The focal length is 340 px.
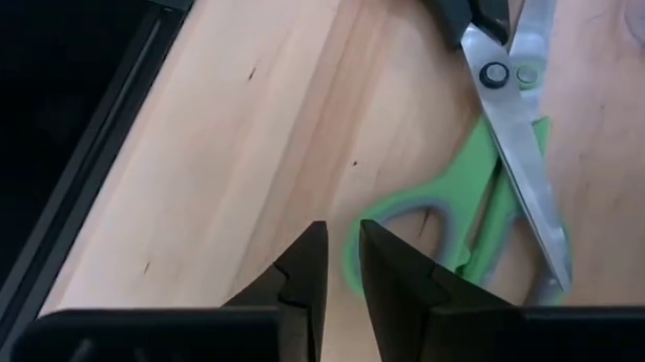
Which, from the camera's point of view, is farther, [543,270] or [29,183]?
[29,183]

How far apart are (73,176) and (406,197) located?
5.64 inches

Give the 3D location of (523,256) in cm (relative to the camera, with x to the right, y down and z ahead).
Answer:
(7.5, 2.8, 12.8)

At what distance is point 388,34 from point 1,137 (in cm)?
18.3

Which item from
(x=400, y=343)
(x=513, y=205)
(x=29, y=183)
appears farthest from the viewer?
(x=29, y=183)

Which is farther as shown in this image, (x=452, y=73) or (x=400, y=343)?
(x=452, y=73)

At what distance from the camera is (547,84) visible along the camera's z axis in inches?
5.56

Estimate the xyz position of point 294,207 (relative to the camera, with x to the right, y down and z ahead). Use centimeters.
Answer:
(-1.1, 1.1, 13.9)

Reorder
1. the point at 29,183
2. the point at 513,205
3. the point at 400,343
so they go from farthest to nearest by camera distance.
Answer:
1. the point at 29,183
2. the point at 513,205
3. the point at 400,343

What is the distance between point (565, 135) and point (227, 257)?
144 millimetres

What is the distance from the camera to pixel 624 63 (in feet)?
0.461

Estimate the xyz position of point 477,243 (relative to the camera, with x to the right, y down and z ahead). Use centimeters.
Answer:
(5.6, 2.3, 12.6)

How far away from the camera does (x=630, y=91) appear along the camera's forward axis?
13.8 centimetres

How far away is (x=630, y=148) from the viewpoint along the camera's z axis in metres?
0.133

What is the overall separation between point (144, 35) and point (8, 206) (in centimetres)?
9.8

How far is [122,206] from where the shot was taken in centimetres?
14.5

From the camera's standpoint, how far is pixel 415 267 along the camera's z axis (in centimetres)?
7.4

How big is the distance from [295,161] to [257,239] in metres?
0.036

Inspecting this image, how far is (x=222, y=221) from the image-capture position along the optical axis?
0.461 feet

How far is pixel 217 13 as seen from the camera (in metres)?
0.159

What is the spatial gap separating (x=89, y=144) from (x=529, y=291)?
0.623 ft

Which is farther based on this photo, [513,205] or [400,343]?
[513,205]

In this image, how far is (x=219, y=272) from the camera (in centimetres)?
13.7
